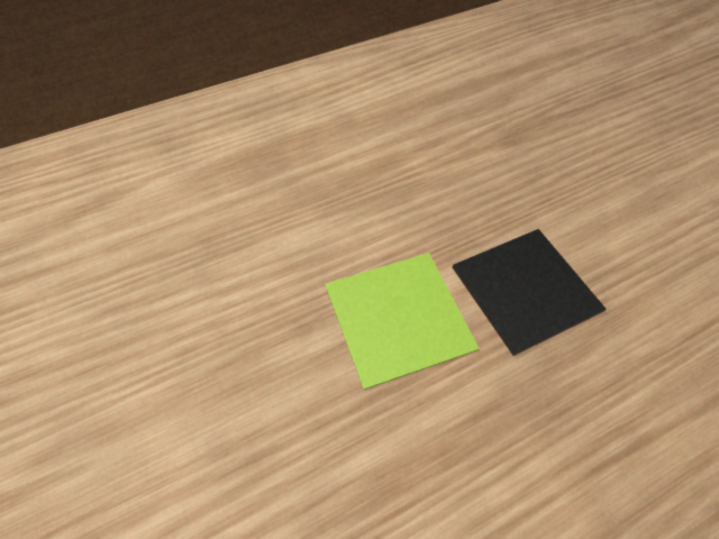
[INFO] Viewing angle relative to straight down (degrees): 32
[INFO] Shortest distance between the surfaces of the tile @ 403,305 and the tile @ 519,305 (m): 0.011
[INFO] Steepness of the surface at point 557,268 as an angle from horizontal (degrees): 0
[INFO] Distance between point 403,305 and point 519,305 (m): 0.079
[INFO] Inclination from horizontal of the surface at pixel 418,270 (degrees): 0
